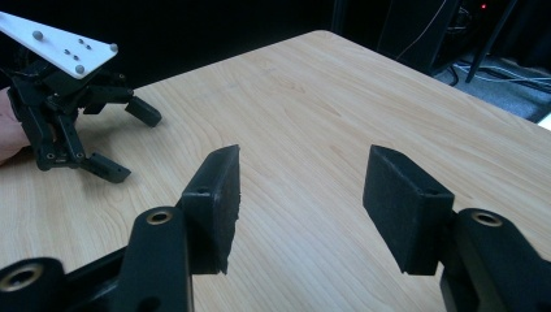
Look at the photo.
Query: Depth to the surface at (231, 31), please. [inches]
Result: Depth: 37.4 in.
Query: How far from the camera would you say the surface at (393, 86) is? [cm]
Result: About 43.8 cm.
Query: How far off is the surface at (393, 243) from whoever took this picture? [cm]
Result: Its depth is about 8.4 cm.
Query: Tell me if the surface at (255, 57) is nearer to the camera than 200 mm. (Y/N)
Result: N
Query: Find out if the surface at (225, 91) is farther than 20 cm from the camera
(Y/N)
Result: Y
